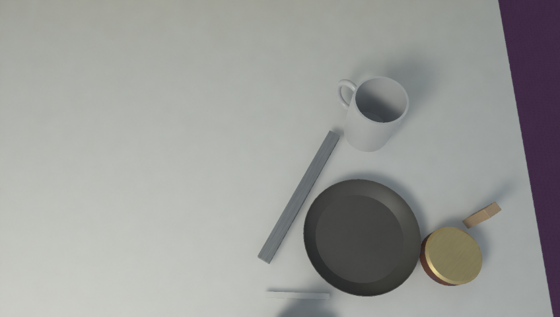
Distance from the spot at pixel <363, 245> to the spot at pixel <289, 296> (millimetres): 140
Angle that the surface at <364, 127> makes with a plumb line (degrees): 0
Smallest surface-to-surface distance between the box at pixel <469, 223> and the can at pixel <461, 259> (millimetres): 20
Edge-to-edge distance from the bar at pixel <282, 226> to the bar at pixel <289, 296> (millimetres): 41
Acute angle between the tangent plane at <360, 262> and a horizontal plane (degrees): 0
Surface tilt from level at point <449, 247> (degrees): 0
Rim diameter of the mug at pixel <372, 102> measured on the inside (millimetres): 78
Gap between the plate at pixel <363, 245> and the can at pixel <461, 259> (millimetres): 5
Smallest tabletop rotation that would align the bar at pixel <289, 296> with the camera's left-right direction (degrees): 2
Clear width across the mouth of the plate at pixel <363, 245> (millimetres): 178
